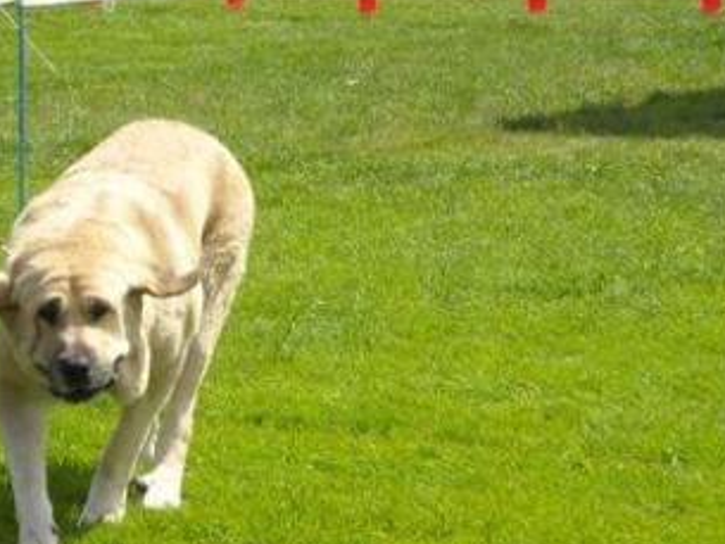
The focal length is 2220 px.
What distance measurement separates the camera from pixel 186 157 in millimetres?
5843

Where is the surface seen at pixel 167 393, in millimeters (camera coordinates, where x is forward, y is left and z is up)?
(5430, 476, -297)

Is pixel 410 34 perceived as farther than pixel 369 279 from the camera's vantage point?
Yes

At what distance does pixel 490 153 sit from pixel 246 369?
356 centimetres

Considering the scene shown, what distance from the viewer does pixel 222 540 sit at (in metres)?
5.43

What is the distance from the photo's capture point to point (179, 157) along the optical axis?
581 centimetres

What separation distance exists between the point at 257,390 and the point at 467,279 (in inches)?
57.6

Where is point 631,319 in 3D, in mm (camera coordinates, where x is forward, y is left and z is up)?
(7394, -881, -155)

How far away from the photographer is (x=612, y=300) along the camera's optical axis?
764 cm

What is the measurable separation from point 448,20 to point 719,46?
2.15 m

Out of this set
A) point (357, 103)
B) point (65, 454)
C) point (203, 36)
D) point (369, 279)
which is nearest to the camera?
point (65, 454)

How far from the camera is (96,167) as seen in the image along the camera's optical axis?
5658 mm

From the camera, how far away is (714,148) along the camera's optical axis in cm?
1028

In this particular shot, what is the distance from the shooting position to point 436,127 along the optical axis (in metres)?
10.9

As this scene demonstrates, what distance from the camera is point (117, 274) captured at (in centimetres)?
486

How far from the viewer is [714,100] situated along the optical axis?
11580 millimetres

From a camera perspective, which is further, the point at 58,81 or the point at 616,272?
the point at 58,81

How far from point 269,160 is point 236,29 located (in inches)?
175

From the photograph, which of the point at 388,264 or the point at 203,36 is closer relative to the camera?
the point at 388,264

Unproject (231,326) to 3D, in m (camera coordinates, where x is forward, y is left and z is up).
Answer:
(7.35, 0.43, -0.18)

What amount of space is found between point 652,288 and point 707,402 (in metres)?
1.33

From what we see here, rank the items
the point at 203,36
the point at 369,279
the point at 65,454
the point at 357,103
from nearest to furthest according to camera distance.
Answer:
the point at 65,454
the point at 369,279
the point at 357,103
the point at 203,36

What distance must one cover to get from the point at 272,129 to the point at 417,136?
722 mm
